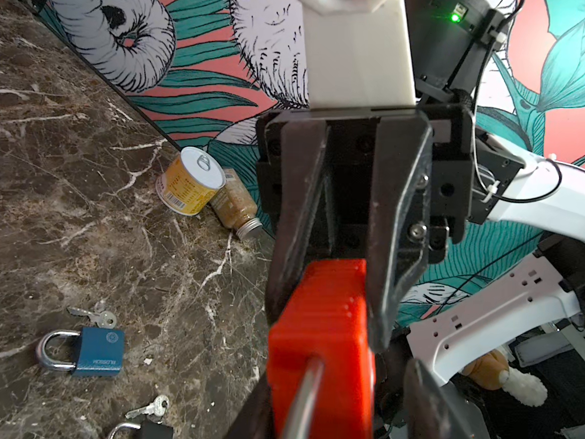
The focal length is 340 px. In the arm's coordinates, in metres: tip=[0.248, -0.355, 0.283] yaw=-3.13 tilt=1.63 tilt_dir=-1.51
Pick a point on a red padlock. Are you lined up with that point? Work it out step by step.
Red padlock: at (318, 337)
Going straight down, the gripper lands at: (339, 379)
Offset right in the picture ≈ -0.024 m
Offset up in the picture ≈ -0.015 m (as if seen from straight overhead; perspective puts the point's pixel above the landing spot)
Picture right, in the arm's axes = (cos(yaw), sin(yaw)) = (cos(-3.13), sin(-3.13)) = (-1.000, -0.012)
Picture up, in the arm's axes = (-sin(yaw), cos(yaw)) = (0.012, -1.000)
Move = offset right × picture right + offset up × picture up = -0.024 × (-1.000, -0.012) + (-0.015) × (0.012, -1.000) = (0.024, 0.015) m
Goal = tip + move = (0.248, -0.355) + (0.024, 0.015) = (0.272, -0.340) m
Length of the move = √(0.024² + 0.015²) = 0.028 m
Lined up (within 0.02 m)? 0.028 ≥ 0.02, so no
